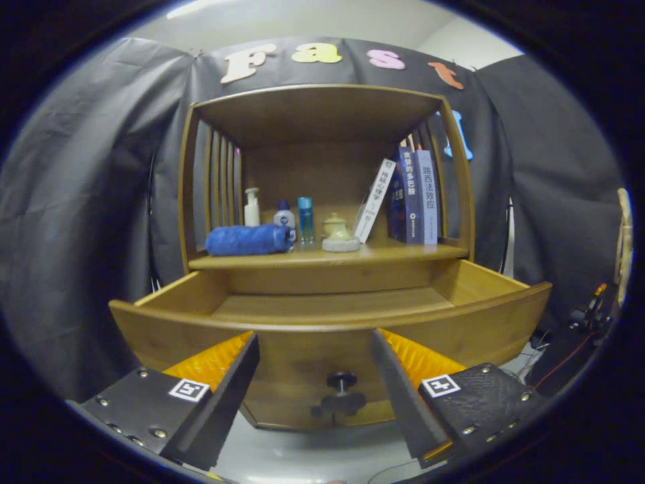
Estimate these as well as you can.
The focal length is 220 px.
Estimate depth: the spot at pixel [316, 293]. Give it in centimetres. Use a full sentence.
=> The spot at pixel [316, 293] appears at a camera distance of 47.6 centimetres.
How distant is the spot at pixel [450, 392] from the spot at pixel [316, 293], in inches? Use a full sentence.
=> The 3D distance between the spot at pixel [316, 293] and the spot at pixel [450, 392] comes to 17.0 inches.
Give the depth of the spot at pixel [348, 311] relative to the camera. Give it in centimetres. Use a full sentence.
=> From the lens, the spot at pixel [348, 311] is about 38.6 centimetres away.
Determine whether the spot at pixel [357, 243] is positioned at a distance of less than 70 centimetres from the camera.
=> Yes
